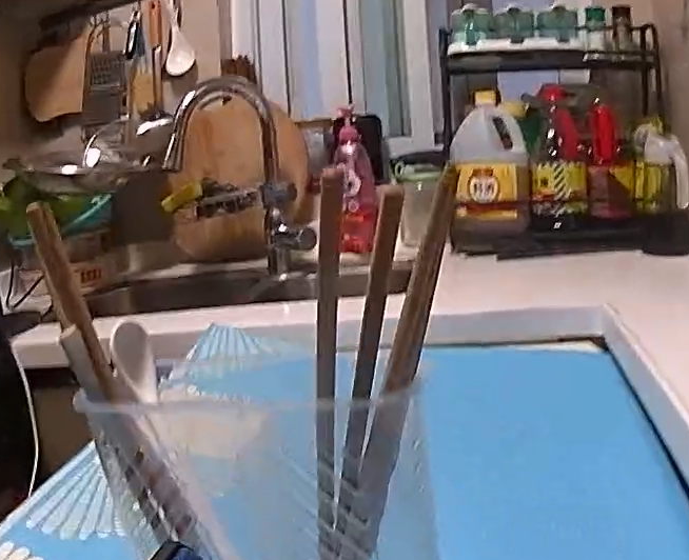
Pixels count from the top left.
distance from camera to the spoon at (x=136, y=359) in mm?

Around 282 mm.

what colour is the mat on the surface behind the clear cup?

light blue

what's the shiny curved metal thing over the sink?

a kitchen faucet

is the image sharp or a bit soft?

It's a bit soft and smeared, with fine details and label text hard to make out.

